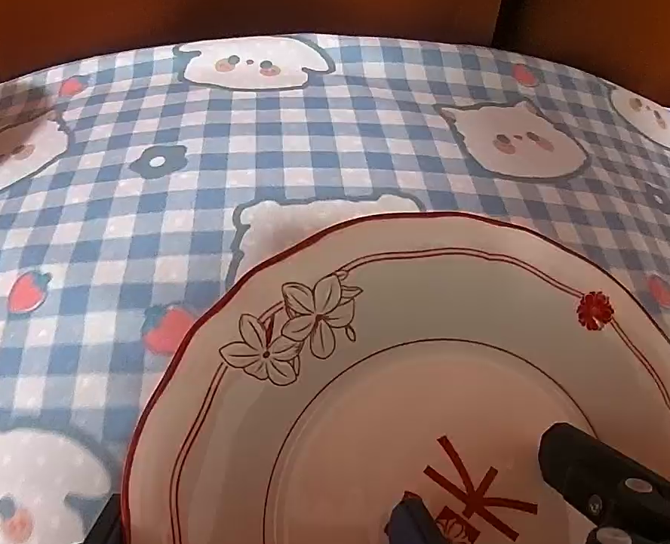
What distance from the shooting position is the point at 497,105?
1.020ft

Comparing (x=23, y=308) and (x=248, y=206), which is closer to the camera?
(x=23, y=308)

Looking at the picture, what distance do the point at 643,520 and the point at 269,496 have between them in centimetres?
9.4

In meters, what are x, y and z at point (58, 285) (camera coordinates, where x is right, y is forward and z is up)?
(-0.127, 0.189, -0.001)

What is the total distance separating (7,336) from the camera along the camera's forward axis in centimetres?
17.2

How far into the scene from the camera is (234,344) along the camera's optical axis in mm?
120

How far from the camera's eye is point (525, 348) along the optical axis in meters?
0.145

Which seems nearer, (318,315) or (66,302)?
(318,315)

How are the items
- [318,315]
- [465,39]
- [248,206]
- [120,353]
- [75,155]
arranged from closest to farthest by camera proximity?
1. [318,315]
2. [120,353]
3. [248,206]
4. [75,155]
5. [465,39]

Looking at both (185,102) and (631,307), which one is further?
(185,102)

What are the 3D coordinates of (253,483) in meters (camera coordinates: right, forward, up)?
(-0.021, 0.110, -0.055)

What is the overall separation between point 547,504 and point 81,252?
0.222 meters

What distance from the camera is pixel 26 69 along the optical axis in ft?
1.001

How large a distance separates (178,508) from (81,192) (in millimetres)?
195

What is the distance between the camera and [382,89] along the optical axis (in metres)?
0.303

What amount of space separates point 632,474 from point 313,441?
0.288ft

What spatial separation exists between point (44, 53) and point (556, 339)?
0.398 m

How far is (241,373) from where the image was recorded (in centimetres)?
11.9

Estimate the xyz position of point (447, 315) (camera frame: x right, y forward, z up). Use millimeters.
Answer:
(36, 145, -13)

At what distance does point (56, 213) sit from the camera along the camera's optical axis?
0.216m

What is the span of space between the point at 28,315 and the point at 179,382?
122 mm

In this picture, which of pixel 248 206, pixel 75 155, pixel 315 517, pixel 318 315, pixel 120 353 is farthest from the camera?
pixel 75 155

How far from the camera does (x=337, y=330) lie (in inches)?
5.33
